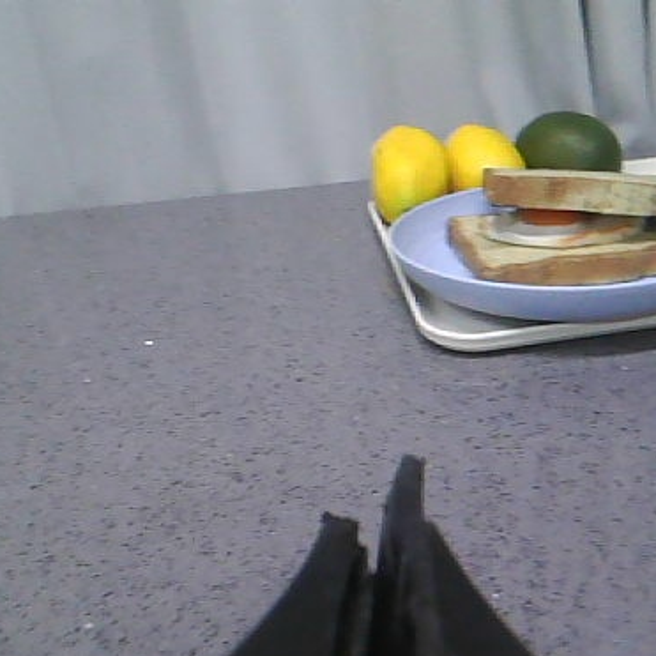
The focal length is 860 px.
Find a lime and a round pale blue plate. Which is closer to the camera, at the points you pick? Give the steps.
Lime: at (557, 140), depth ≈ 65.3 cm
Round pale blue plate: at (554, 301), depth ≈ 45.5 cm
Comparison: 45.5 < 65.3
Answer: round pale blue plate
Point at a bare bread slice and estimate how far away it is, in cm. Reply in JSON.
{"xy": [612, 193], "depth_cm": 50.6}
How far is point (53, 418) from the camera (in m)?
0.47
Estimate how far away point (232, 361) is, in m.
0.51
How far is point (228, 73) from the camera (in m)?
0.73
